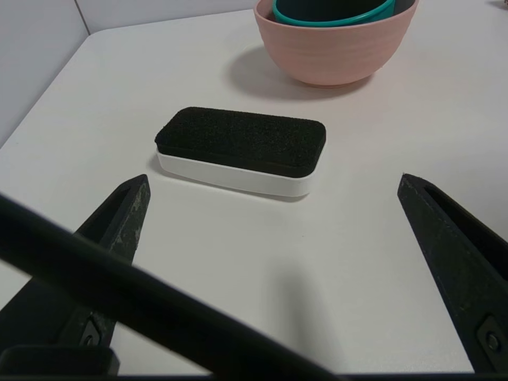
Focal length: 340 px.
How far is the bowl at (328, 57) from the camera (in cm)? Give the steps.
True span ~ 12.2 cm
Edges: (264, 43), (400, 43)
Span in pixels = 400 - 264 = 136 px
Distance from the camera = focal length * true span / span in pixels = 340 * 12.2 / 136 = 30.5 cm
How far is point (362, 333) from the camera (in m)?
0.170
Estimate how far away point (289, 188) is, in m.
0.232
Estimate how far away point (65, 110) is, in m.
0.377
